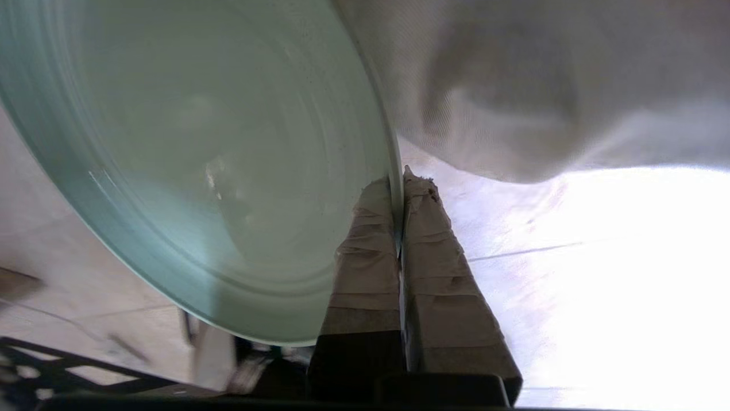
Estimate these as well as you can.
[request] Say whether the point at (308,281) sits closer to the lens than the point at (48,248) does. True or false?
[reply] True.
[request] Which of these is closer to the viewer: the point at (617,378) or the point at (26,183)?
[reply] point at (617,378)
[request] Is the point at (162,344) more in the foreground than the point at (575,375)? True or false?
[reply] False.
